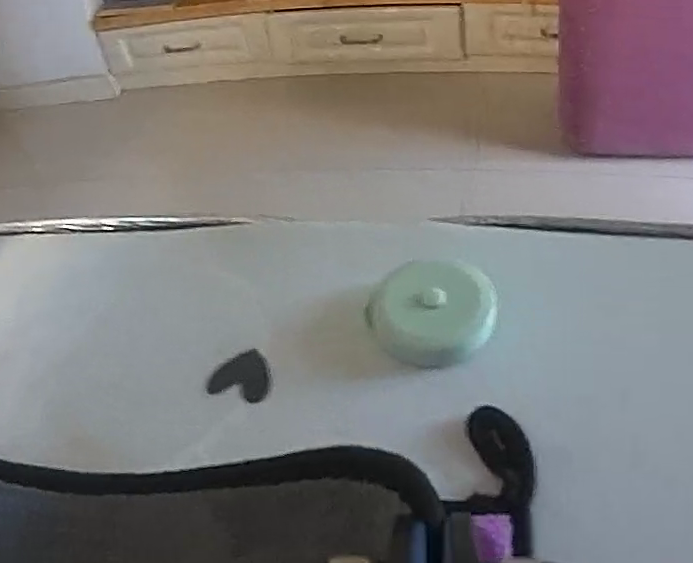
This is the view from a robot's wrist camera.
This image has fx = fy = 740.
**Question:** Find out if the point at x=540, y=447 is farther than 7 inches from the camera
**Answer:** yep

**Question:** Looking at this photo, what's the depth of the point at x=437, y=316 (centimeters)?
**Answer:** It's 29.5 centimeters away.

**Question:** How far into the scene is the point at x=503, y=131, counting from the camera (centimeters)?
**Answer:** That's 164.6 centimeters.

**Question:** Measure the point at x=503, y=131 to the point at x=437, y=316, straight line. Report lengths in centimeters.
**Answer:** They're about 143.3 centimeters apart.

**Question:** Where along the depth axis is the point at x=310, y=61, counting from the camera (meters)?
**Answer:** Around 1.861 meters.

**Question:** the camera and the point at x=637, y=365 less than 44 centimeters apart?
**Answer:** yep

